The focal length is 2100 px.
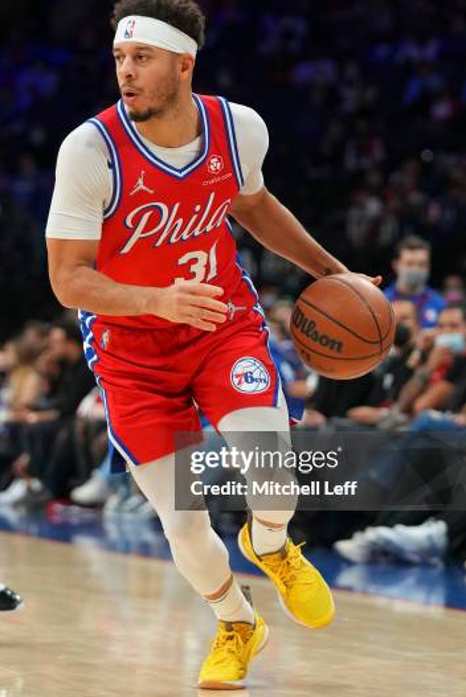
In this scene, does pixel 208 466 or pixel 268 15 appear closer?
pixel 208 466

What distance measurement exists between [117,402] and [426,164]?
16.1 metres

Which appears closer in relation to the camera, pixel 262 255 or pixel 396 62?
pixel 262 255

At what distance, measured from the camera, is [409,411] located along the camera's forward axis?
40.3ft

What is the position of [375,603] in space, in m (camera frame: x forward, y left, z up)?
(9.77, -0.66, -1.19)

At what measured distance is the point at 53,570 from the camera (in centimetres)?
1147

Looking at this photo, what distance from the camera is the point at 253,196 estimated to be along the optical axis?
719 cm

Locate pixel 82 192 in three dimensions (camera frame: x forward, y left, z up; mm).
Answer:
(6342, 453, 471)

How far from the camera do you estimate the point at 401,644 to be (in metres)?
8.17

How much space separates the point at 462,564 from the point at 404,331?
165 cm

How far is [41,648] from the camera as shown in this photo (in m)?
7.83

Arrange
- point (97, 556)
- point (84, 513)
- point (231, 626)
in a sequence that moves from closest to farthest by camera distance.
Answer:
point (231, 626), point (97, 556), point (84, 513)

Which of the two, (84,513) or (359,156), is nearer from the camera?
(84,513)

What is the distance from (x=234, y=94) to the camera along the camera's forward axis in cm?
2831

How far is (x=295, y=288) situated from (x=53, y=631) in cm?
1172

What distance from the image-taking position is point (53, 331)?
17.5 m

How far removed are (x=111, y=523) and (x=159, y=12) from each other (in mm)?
9366

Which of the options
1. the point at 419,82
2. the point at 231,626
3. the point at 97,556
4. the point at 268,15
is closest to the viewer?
the point at 231,626

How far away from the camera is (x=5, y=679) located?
6894mm

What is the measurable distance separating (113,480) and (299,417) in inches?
368

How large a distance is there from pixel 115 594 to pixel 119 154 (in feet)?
13.4

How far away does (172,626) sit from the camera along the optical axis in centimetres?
880

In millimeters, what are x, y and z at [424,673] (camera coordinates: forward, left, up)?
(7227, -657, -1118)
